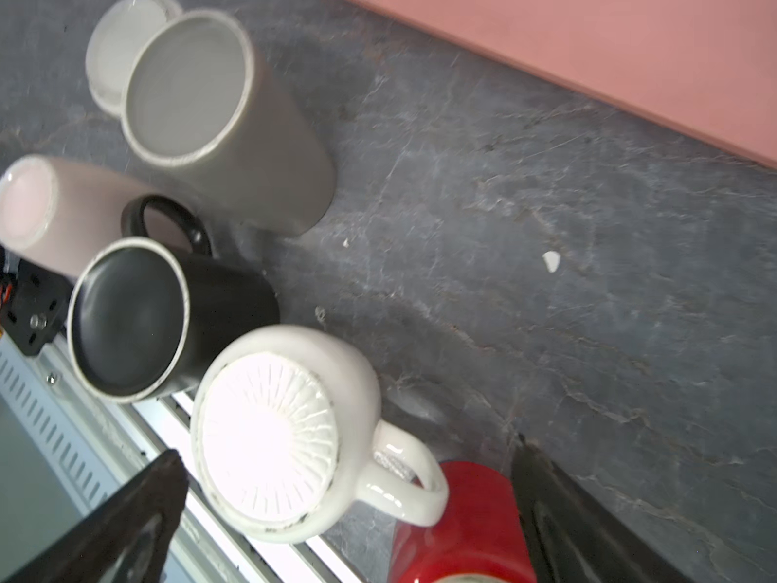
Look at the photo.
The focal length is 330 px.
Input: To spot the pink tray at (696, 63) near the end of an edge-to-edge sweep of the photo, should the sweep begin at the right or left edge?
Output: left
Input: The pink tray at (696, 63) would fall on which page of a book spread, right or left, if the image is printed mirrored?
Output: left
